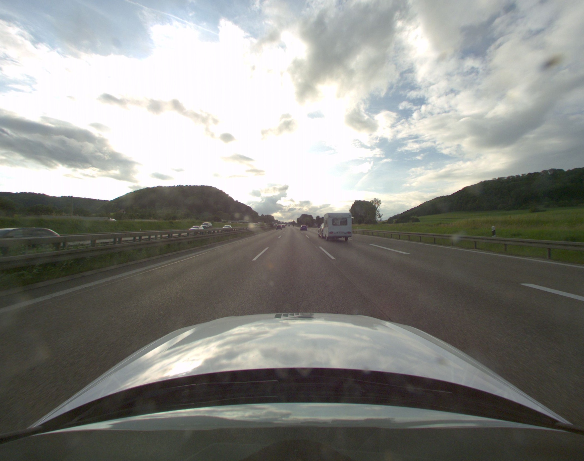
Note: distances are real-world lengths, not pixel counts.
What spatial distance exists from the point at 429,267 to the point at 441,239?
45.3 feet

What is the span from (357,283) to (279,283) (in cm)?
198

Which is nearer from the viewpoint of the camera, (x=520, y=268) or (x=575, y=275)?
(x=575, y=275)

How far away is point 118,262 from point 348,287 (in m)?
8.86

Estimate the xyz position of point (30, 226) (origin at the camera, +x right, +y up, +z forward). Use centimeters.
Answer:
(-2862, 49, 2634)

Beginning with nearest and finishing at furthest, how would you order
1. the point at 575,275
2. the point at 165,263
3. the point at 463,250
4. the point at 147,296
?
1. the point at 147,296
2. the point at 575,275
3. the point at 165,263
4. the point at 463,250

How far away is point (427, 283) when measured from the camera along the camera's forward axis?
6.14m

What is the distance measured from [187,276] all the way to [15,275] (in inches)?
151

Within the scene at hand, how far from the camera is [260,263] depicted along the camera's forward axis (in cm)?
968

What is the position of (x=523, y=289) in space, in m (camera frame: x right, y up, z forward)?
(5.10, -1.28, 5.38)

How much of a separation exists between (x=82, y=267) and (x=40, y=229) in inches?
1121

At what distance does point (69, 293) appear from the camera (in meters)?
5.62

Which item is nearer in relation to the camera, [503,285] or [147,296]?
[147,296]

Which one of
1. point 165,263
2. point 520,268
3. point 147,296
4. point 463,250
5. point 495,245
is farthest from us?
point 495,245

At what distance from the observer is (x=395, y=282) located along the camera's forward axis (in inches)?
244

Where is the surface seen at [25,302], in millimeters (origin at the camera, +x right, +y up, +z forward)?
(-5496, -1457, 5010)

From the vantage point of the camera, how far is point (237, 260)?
10.4m

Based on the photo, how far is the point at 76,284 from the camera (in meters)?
6.55

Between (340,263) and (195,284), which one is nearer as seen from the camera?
(195,284)

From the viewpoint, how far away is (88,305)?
4.81 meters

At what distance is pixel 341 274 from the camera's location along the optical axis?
23.9 feet

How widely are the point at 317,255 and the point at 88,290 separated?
854 cm

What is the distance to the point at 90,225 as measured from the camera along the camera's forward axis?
34406mm
